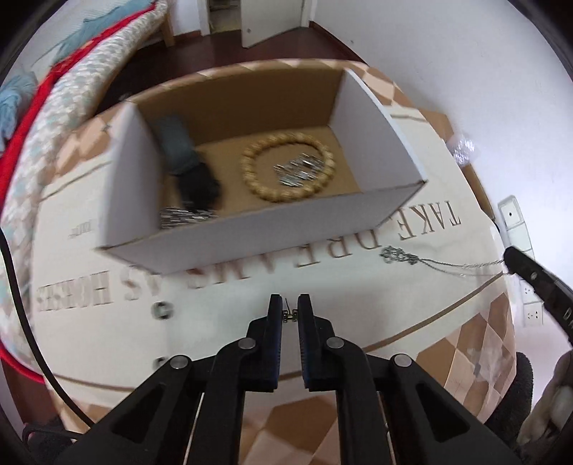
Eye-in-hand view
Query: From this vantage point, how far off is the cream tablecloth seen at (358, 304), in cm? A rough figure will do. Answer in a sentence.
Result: Looking through the camera, the cream tablecloth seen at (358, 304) is about 15 centimeters away.
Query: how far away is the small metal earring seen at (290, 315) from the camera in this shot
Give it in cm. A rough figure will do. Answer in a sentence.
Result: From the viewpoint of this photo, the small metal earring seen at (290, 315) is 14 centimeters away.
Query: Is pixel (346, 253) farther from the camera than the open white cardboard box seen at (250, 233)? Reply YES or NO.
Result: YES
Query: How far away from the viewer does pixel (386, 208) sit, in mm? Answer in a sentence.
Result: Looking through the camera, pixel (386, 208) is about 128 millimeters away.
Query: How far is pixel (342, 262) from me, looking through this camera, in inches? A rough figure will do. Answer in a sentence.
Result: Relative to the camera, pixel (342, 262) sits at a depth of 6 inches.
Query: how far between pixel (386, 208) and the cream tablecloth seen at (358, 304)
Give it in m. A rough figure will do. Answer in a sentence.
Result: The straight-line distance between pixel (386, 208) and the cream tablecloth seen at (358, 304) is 0.07 meters.
